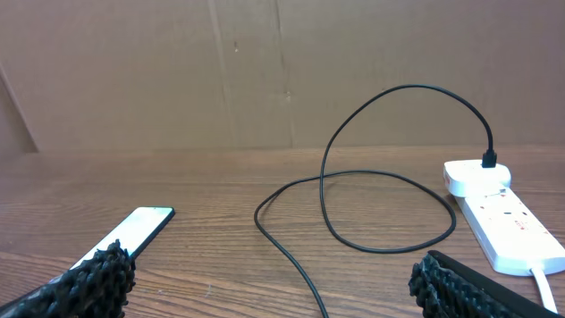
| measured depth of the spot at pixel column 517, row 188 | 42 cm |
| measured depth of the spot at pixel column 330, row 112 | 61 cm |
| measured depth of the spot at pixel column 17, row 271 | 40 cm |
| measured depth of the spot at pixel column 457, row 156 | 52 cm |
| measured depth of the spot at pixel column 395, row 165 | 53 cm |
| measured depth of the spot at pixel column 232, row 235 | 41 cm |
